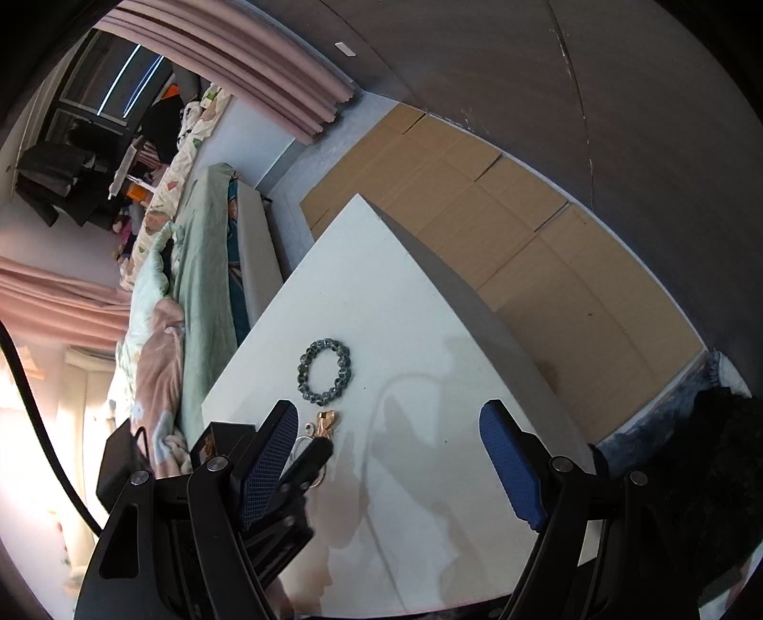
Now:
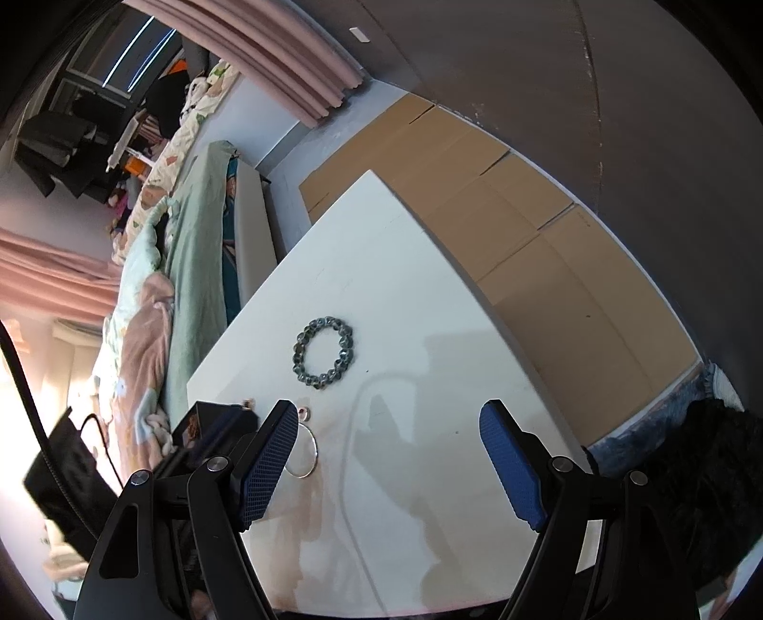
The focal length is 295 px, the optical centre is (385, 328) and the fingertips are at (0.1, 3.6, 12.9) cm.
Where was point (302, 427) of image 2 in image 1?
[307, 438]
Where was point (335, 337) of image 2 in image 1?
[333, 358]
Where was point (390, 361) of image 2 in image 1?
[388, 376]
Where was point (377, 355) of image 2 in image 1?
[374, 371]
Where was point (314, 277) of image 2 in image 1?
[314, 299]
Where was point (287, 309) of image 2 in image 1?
[291, 331]
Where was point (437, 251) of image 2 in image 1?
[424, 270]
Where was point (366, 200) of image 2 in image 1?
[356, 222]
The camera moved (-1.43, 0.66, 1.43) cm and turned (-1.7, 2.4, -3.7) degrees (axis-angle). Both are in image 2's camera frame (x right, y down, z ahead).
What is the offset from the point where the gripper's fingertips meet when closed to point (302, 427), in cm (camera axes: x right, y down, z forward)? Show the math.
Match in image 1: (307, 438)
Lens distortion: too large to triangulate
Depth by eye ≈ 23.9 cm
Right of the camera ≈ -7.2 cm
Down from the camera ≈ 8.6 cm
Offset = (right, down, depth) − fingertips = (-7.2, 8.6, 23.9) − (0.1, 3.6, 12.9) = (-7.3, 5.0, 11.0) cm
Would closing now pinch that exact spot? no
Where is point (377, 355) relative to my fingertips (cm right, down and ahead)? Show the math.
Match in image 1: (374, 371)
Lens distortion: small
Without the rotation = (374, 371) rotated by (1.7, -2.4, 3.7) degrees = (359, 361)
Shift in x = 359 − 377 = -18 px
Pixels from centre = 359 − 385 = -26 px
Depth = (focal length × move right − pixels from centre × move ahead) / shift = (295 × (-1.43) − (-26) × 1.43) / (-18) = (-421.85 − (-37.18)) / (-18) = -384.67 / (-18) = 21.4 cm
Right of the camera = (x − centre x) × depth / focal length = (377 − 385) × 21.4 / 295 = -0.6 cm
Down from the camera = (y − centre y) × depth / focal length = (355 − 328) × 21.4 / 295 = 2.0 cm
Offset = (right, down, depth) − fingertips = (-0.6, 2.0, 21.4) − (0.1, 3.6, 12.9) = (-0.7, -1.6, 8.5) cm
Would closing now pinch that exact spot? no
